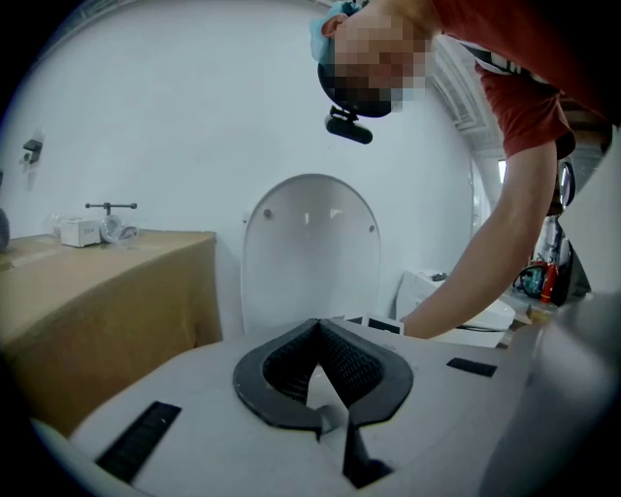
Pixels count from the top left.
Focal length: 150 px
Say the depth of the point at (310,252). Don't use digits. Thirteen inches
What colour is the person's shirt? Dark red.
I want to know how far the spot at pixel (423,169) is from the camera. Don't use digits. Thirty-four inches
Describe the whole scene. A person wearing a head-mounted device leans in from the upper right, reaching down near a raised white oval toilet seat or lid against a plain wall. On the left is a brown cardboard-like box with a small white box and a metal T-shaped item on top. In the foreground is a pale surface with a black, textured, pointed opening, and assorted items are cluttered on the right.
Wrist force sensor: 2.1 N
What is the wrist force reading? The wrist force sensor reads 2.1 N.
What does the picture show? A fisheye view of a person leaning over beside a raised white toilet seat or lid, with a pale gripper-like device with black padding in the foreground.
